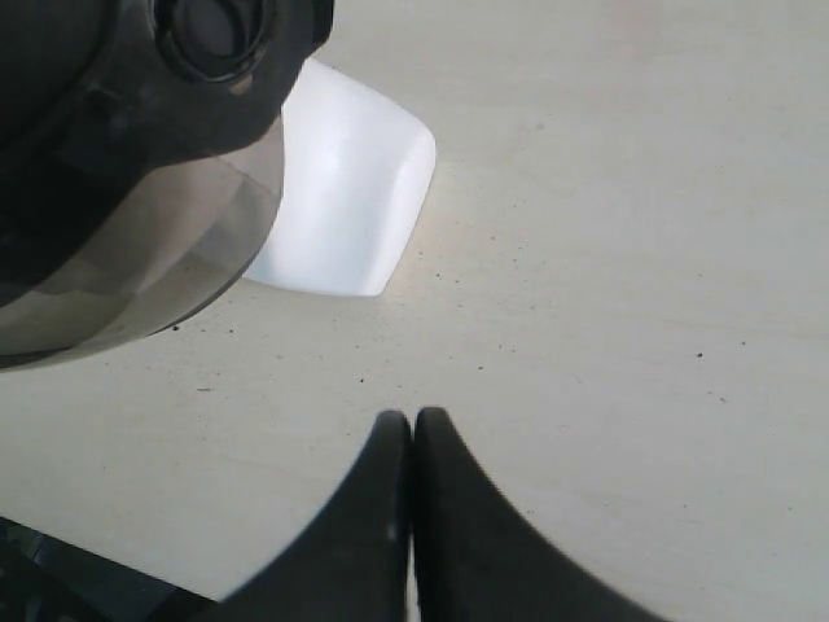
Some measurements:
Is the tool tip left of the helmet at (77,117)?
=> No.
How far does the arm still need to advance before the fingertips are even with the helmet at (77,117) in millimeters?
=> 41 mm.
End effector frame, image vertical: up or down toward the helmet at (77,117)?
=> Up.
